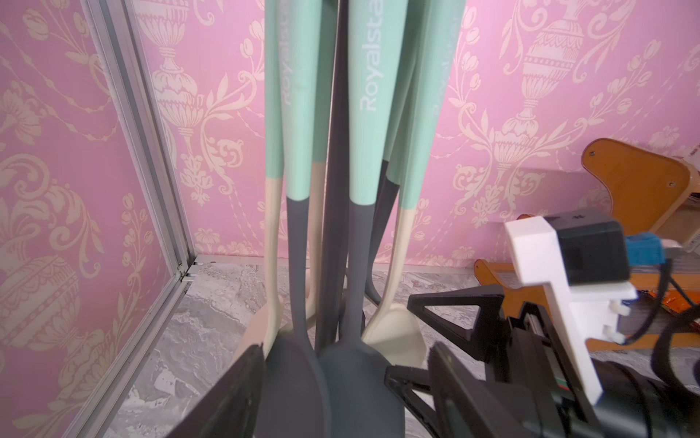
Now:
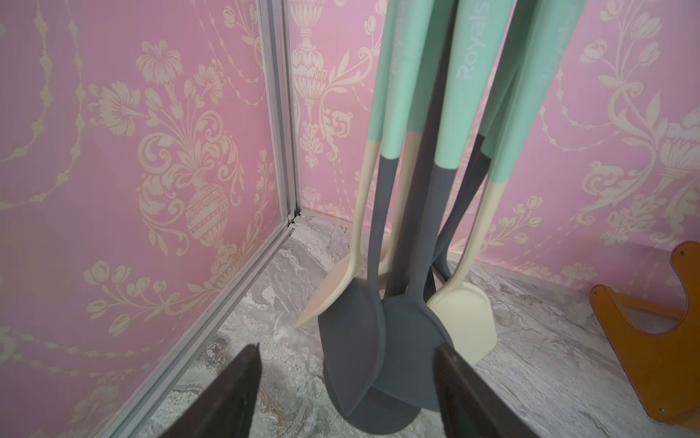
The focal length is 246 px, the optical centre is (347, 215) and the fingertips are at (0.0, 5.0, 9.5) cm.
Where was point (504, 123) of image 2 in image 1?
[406, 151]
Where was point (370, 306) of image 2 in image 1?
[303, 363]
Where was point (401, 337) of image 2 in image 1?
[342, 383]
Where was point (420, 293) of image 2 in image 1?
[357, 332]
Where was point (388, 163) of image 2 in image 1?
[297, 205]
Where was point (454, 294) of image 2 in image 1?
[385, 318]
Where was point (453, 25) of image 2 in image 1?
[347, 52]
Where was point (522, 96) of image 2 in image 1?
[418, 122]
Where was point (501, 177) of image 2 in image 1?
[411, 203]
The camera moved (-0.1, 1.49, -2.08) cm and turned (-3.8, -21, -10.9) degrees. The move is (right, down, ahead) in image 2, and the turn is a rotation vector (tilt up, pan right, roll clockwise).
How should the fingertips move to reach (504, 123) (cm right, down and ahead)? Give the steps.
Match in image 1: (406, 151)
Lens distortion: small
Without the rotation = (406, 151) rotated by (3.8, 21, 10.9) degrees = (535, 144)
Disparity in x = 535 − 504 = 31 px
Pixels from centre = 535 − 347 = 188 px
Depth = (focal length × move right − pixels from centre × move ahead) / disparity = (246 × (-0.1) − 188 × (-2.08)) / 31 = (-24.6 − (-391.04)) / 31 = 366.44 / 31 = 11.8 cm
Right of the camera ≈ 7.5 cm
Down from the camera ≈ -4.1 cm
From the fingertips = (right, down, depth) − fingertips = (7.5, -4.1, 11.8) − (0.0, 5.0, 9.5) = (7.5, -9.1, 2.3) cm
Between the fingers? no
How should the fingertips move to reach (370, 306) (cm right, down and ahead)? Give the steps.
Match in image 1: (303, 363)
Lens distortion: small
Without the rotation = (303, 363) rotated by (3.8, 21, 10.9) degrees = (369, 337)
Disparity in y = 337 − 306 = 31 px
Pixels from centre = 337 − 215 = 122 px
Depth = (focal length × move down − pixels from centre × move ahead) / disparity = (246 × 1.49 − 122 × (-2.08)) / 31 = (366.54 − (-253.76)) / 31 = 620.3 / 31 = 20.0 cm
Right of the camera ≈ 1.9 cm
Down from the camera ≈ 6.9 cm
From the fingertips = (right, down, depth) − fingertips = (1.9, 6.9, 20.0) − (0.0, 5.0, 9.5) = (1.9, 1.9, 10.5) cm
Between the fingers? no
